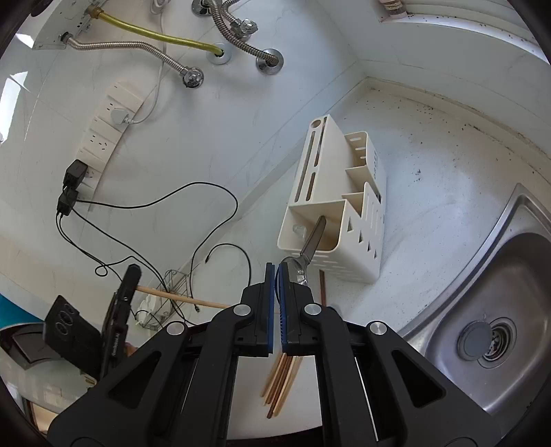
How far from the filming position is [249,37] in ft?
1.096

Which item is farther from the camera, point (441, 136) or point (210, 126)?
point (210, 126)

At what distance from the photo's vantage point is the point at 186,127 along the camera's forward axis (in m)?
0.420

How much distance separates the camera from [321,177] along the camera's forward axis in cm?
25.3

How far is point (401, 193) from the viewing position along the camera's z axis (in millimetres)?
334

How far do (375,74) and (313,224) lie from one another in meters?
0.496

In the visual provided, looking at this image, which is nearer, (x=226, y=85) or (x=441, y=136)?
(x=441, y=136)

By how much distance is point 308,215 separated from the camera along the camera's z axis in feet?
0.844

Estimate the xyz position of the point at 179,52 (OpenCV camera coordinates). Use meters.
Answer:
(-0.196, -0.342, 0.304)

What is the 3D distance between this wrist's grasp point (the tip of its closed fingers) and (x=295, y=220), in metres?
0.140

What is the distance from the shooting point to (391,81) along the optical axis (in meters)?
0.408

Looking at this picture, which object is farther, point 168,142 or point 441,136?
point 168,142

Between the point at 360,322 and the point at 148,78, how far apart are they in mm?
606

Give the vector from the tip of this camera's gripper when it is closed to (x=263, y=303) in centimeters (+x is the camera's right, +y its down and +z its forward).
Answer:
(-0.6, 0.1, -4.2)

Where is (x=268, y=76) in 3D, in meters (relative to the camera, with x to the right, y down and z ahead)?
(-0.014, -0.326, 0.411)

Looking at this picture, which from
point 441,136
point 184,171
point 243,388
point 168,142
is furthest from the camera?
point 184,171

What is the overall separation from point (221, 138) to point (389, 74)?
465mm

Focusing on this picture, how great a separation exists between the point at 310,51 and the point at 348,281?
0.520 m

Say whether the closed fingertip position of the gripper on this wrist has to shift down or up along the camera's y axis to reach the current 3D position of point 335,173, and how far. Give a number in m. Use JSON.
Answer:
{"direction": "up", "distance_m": 0.098}

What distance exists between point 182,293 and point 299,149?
0.604m

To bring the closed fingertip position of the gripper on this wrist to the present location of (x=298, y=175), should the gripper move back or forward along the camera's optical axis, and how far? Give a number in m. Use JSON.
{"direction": "forward", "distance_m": 0.143}

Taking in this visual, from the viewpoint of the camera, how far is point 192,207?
554 millimetres

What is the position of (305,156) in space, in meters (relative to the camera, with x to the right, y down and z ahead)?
(0.043, -0.085, 0.282)

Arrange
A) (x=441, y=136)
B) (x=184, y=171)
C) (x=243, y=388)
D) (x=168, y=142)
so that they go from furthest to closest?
1. (x=184, y=171)
2. (x=168, y=142)
3. (x=243, y=388)
4. (x=441, y=136)

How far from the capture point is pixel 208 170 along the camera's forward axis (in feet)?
1.671

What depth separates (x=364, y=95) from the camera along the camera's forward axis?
19.88 inches

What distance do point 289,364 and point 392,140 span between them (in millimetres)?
499
